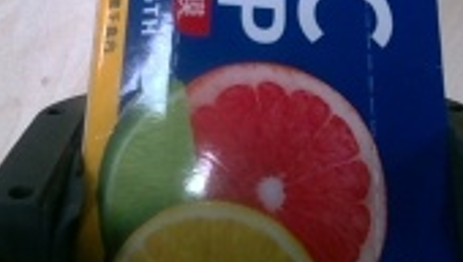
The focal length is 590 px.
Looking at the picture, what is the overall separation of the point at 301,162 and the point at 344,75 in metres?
0.016

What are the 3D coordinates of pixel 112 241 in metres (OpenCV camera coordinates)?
(-0.016, 0.015, 0.081)

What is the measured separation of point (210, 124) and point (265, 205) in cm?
1.4

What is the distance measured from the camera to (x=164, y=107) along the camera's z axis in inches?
3.37

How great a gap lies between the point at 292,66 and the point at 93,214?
3.6 cm

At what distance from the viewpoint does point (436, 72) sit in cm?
9.4

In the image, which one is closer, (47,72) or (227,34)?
(227,34)

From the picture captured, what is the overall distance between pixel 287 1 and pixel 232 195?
3.2cm

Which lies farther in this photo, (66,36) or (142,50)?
(66,36)

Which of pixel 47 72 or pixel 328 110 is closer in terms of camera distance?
pixel 328 110

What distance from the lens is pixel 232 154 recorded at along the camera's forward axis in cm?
8.5

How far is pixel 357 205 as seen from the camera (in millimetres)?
85

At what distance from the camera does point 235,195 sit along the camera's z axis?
8.3 cm

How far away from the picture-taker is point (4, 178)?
76 millimetres

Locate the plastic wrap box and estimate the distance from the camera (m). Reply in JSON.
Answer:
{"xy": [271, 181], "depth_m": 0.084}

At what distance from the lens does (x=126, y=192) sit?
8.2 cm

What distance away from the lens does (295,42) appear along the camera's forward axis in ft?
0.298

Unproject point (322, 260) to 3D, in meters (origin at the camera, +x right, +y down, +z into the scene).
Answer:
(0.012, 0.017, 0.082)
